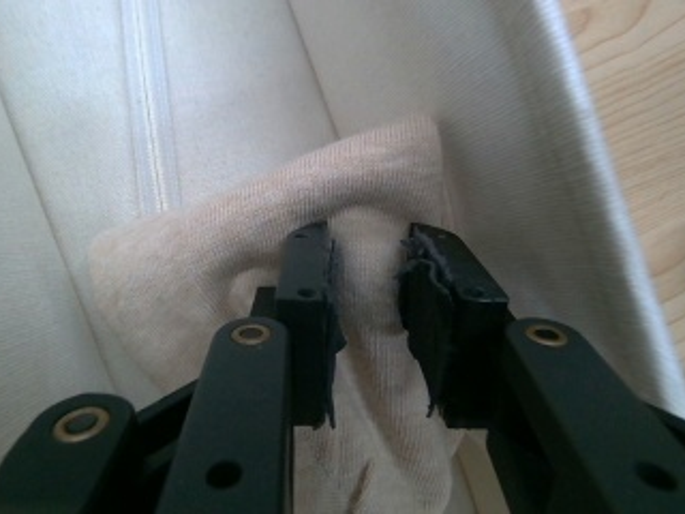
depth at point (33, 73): 0.133m.
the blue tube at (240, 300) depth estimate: Not in the image.
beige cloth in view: Yes.
